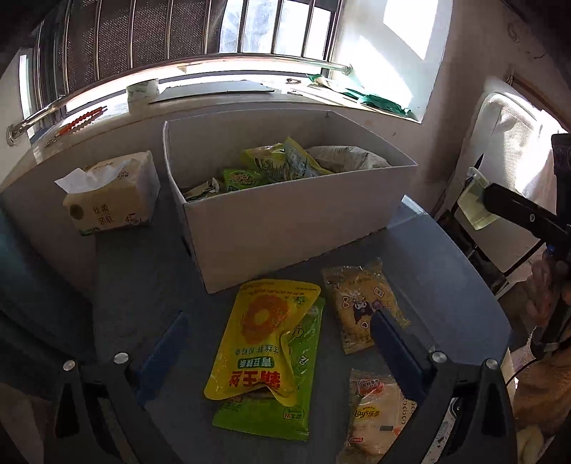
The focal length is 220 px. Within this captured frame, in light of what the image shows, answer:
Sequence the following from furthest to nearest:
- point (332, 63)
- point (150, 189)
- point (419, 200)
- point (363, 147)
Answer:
point (419, 200) > point (332, 63) > point (363, 147) > point (150, 189)

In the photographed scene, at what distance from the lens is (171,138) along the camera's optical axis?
0.817ft

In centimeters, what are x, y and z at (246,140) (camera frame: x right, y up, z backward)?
(-5.4, 16.5, -30.9)

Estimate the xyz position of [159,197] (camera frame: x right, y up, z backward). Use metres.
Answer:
(-0.195, 0.079, -0.306)

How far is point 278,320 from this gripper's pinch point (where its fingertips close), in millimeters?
60

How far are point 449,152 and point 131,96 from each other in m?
1.237

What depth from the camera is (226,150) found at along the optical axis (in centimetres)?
30.7

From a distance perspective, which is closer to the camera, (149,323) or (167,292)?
(149,323)

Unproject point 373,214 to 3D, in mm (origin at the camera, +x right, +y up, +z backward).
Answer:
(117, 42, -261)

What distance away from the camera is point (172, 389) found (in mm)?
149

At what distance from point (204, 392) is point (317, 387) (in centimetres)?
10.0

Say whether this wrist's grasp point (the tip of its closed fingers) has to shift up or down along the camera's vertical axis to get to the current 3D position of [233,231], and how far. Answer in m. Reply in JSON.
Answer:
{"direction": "up", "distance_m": 0.046}

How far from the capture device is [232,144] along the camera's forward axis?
0.302 meters

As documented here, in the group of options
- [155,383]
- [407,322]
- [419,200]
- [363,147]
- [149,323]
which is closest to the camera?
[155,383]

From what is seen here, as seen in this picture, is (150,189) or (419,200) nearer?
(150,189)

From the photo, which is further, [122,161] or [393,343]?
[122,161]

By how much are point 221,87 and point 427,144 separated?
0.735 meters

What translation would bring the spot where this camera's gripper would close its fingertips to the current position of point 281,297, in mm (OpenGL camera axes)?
(0, -11, -70)

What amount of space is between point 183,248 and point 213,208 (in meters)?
0.138

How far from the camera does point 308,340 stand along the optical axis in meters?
0.184

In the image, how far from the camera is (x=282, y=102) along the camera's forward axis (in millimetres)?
352

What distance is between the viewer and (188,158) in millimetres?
285

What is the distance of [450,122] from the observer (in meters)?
0.575

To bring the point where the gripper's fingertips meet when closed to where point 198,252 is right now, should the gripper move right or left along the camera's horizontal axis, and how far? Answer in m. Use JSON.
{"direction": "left", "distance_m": 0.063}

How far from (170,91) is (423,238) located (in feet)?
2.162

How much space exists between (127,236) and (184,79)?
72.5 cm

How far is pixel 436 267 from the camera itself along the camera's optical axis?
284mm
